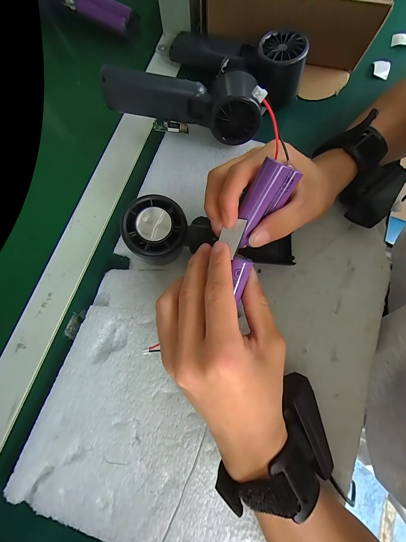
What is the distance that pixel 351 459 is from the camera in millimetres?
232

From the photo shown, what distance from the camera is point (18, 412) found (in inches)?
9.69

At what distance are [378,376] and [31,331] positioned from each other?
1.225 feet

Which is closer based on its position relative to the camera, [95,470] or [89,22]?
[95,470]

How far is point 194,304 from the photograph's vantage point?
15.3 cm

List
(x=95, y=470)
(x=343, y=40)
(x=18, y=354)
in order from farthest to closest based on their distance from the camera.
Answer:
(x=343, y=40) > (x=18, y=354) > (x=95, y=470)

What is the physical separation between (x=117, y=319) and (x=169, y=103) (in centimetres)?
23.0

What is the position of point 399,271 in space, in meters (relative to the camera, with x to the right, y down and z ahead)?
(0.240, -0.001, 0.290)

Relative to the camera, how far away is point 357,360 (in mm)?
237

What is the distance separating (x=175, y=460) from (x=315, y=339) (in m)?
0.169

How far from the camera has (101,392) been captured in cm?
23.2

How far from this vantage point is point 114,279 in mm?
247

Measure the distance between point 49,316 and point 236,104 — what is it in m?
0.285

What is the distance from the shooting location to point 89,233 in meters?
0.264

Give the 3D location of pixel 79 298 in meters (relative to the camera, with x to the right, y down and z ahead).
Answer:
(-0.130, 0.027, 0.256)

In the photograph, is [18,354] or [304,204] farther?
[18,354]

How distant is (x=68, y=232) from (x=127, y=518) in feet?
0.878

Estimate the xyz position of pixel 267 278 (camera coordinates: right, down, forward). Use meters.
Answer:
(0.067, 0.007, 0.250)

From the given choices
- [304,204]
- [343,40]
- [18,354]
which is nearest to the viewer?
[304,204]

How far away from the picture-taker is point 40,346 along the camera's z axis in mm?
251

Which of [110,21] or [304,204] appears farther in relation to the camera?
[110,21]

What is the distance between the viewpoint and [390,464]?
248mm

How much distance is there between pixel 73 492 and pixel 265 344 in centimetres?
21.6
